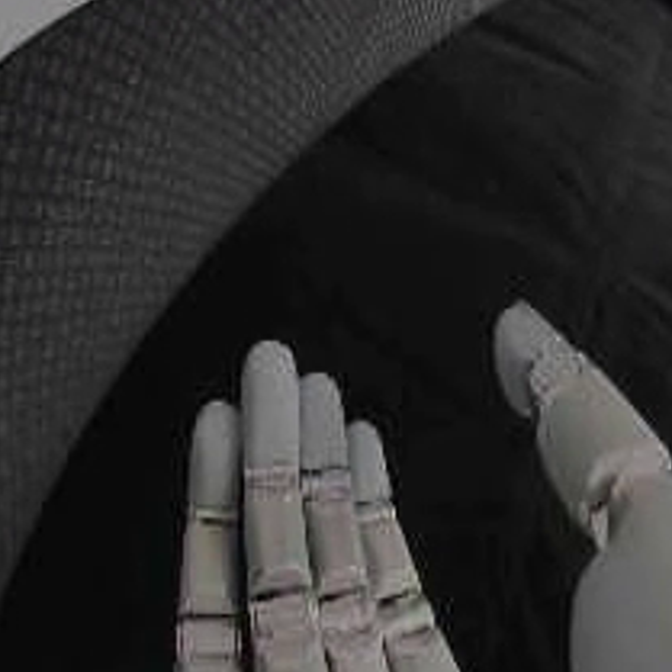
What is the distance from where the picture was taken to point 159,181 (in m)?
0.240

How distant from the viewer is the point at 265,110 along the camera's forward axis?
29.7 cm

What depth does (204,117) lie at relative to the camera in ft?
0.815

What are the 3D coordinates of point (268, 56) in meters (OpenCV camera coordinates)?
(-0.049, -0.140, 0.271)

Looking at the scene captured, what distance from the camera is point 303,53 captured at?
299 millimetres

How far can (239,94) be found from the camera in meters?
0.266

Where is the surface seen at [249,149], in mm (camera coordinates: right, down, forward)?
(-62, -102, 303)

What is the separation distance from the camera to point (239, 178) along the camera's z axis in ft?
1.015

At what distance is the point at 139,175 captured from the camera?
22.4 cm

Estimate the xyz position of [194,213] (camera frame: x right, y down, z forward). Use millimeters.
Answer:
(-90, -63, 281)

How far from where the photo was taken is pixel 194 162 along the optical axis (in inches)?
10.19

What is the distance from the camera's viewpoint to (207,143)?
0.262m
